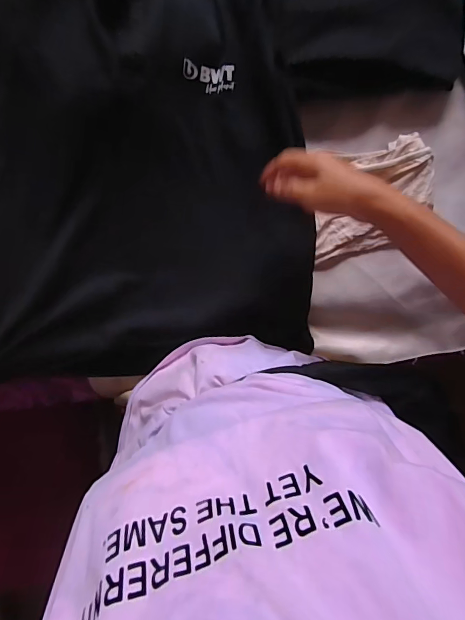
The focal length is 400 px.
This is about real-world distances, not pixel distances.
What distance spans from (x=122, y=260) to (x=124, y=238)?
0.096 feet

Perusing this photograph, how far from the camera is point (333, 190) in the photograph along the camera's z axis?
1.177 ft

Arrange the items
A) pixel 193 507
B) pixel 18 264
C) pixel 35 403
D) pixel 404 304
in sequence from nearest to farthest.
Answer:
pixel 193 507 → pixel 18 264 → pixel 404 304 → pixel 35 403

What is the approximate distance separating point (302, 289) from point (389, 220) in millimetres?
191

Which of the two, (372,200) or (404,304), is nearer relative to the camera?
(372,200)

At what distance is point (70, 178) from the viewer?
1.528ft

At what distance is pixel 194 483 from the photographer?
0.246 meters

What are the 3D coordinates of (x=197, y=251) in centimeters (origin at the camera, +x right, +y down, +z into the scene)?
(-4.7, -8.1, 52.5)

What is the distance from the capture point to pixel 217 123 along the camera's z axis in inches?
19.45

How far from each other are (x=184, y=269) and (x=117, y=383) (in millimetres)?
184

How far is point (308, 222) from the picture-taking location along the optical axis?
0.502 m

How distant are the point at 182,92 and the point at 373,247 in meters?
0.315

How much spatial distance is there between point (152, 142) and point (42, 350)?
0.977 ft

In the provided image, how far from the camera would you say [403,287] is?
536 millimetres

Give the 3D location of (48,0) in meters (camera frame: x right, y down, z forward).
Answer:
(-0.202, -0.341, 0.395)

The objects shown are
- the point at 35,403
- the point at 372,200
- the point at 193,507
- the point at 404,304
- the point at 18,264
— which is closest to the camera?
the point at 193,507

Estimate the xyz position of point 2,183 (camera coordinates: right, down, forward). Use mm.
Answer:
(-273, -152, 447)

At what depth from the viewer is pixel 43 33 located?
404mm

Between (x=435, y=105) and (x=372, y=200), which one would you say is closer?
(x=372, y=200)

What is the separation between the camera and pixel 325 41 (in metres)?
0.454

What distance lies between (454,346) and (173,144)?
457mm

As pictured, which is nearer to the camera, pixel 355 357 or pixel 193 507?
pixel 193 507

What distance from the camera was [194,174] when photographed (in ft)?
1.634
